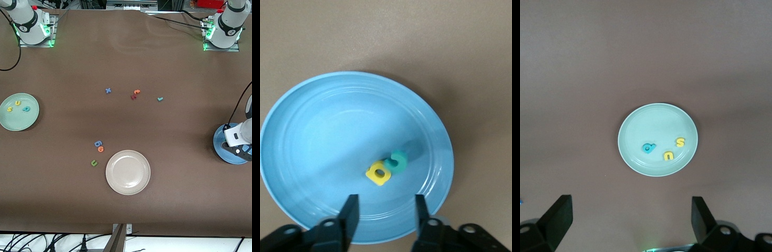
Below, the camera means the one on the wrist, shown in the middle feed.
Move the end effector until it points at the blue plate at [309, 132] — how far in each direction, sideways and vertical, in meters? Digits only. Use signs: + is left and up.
[0.085, 0.054]

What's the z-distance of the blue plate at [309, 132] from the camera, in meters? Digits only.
0.215

